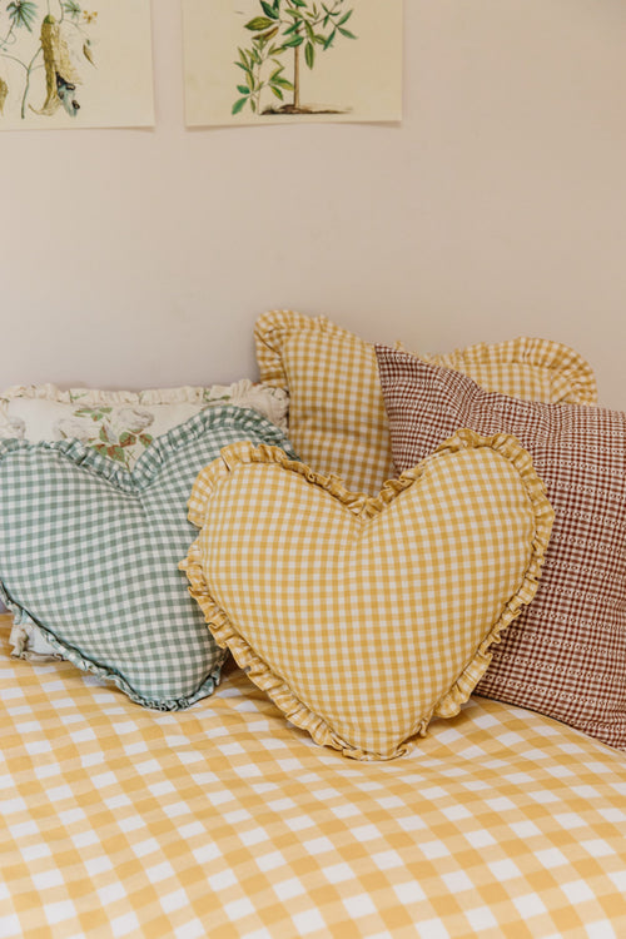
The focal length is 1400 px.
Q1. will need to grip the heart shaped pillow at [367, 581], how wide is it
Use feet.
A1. 1.3ft.

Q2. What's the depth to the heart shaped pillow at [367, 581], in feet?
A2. 5.3ft.

